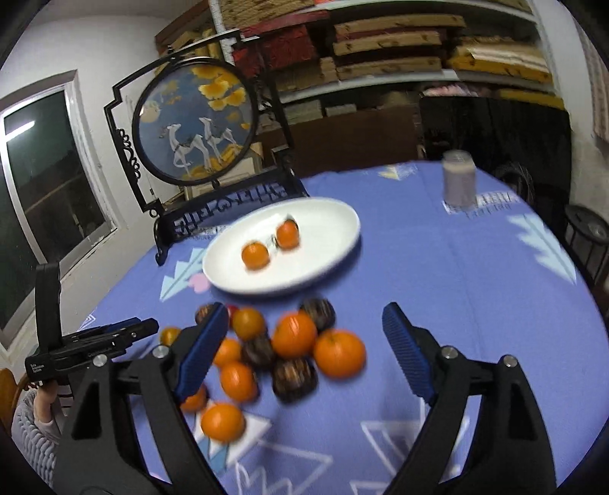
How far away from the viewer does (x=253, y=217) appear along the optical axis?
463mm

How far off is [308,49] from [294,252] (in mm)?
1022

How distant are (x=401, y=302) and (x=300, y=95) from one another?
1.164 meters

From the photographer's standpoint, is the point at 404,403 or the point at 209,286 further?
the point at 209,286

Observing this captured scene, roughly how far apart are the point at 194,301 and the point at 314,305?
20.5 cm

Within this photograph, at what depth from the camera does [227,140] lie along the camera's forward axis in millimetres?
471

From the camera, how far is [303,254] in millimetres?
351

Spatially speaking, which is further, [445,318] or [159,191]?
[159,191]

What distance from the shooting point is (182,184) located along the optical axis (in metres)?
0.479

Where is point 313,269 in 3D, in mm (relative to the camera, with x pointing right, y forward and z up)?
(12, 316, -37)

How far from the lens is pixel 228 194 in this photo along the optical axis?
1.719ft

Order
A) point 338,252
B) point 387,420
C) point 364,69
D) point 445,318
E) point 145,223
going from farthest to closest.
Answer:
point 145,223
point 364,69
point 338,252
point 445,318
point 387,420

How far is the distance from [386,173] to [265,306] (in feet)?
1.511

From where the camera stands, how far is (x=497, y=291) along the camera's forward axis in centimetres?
18.9

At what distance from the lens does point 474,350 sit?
0.499ft

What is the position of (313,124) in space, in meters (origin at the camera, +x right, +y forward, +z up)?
(0.046, 1.104, 0.605)

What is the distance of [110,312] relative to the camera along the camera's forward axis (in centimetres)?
35.2
